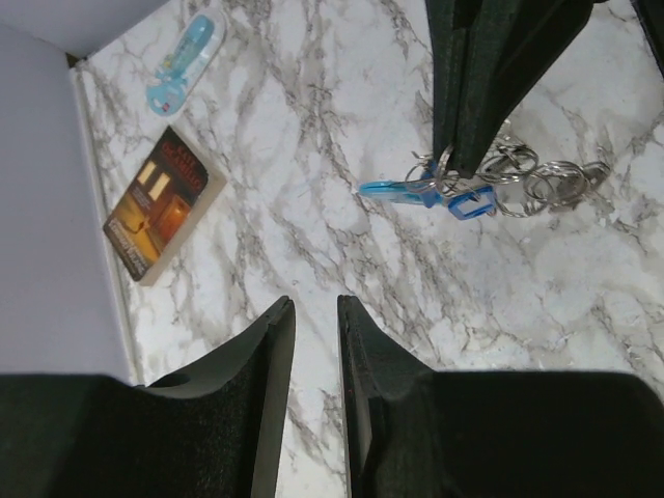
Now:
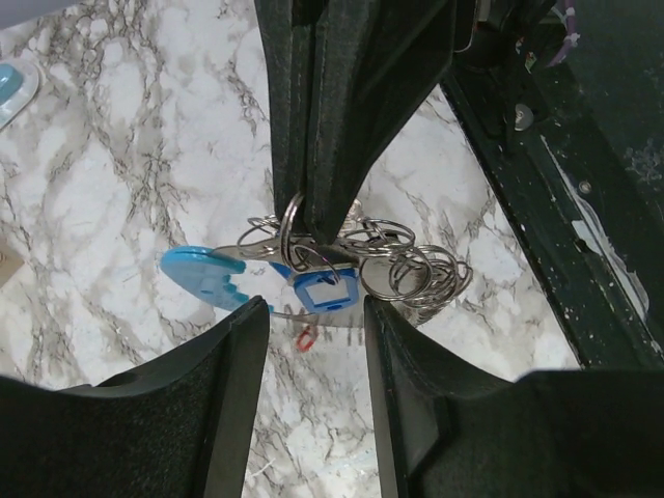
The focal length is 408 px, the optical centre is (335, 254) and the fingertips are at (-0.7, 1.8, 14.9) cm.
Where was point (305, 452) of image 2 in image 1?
[444, 344]
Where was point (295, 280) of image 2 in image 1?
[447, 202]
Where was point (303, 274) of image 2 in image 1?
[452, 198]
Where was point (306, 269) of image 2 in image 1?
[453, 194]
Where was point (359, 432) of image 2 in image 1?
[494, 332]
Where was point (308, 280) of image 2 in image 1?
[458, 201]
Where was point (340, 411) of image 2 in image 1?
[477, 314]
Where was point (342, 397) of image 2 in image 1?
[480, 303]
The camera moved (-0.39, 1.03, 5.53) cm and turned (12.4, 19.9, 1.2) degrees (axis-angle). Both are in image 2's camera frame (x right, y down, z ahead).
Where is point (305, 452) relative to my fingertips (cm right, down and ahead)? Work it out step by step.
Match in image 1: (444, 344)
Lens distortion: small, but the parallax is too slight for a reliable depth
Estimated depth ≈ 36.3 cm
Right of the camera ≈ -2.7 cm
Down from the camera ≈ 17.8 cm
From the fingertips = (right, down, depth) - fingertips = (-2.7, 17.8, 36.3) - (-0.7, 1.8, 14.9) = (-2.0, 16.0, 21.4) cm
Between the fingers? no
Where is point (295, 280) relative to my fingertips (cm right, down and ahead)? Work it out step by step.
Match in image 1: (447, 202)
Lens distortion: small, but the parallax is too slight for a reliable depth
Estimated depth ≈ 14.1 cm
Right of the camera = (x - centre x) · depth / focal length = (295 - 335) · 14.1 / 408 = -1.4 cm
Down from the camera = (y - centre y) · depth / focal length = (280 - 254) · 14.1 / 408 = 0.9 cm
From the fingertips = (right, down, depth) - fingertips = (-1.4, 0.9, 14.1) - (-0.7, 1.8, 14.9) = (-0.7, -0.9, -0.8) cm
Between the fingers? maybe
